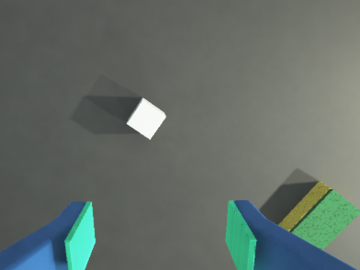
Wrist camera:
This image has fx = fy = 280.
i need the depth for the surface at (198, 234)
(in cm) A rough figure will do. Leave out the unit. 50
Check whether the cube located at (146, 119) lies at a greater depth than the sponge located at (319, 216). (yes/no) No.
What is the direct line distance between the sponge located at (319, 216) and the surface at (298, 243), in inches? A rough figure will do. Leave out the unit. 17
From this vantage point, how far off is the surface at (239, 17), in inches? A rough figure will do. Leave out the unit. 17
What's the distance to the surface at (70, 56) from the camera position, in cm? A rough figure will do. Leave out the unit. 41
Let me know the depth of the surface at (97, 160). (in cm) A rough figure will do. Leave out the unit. 44
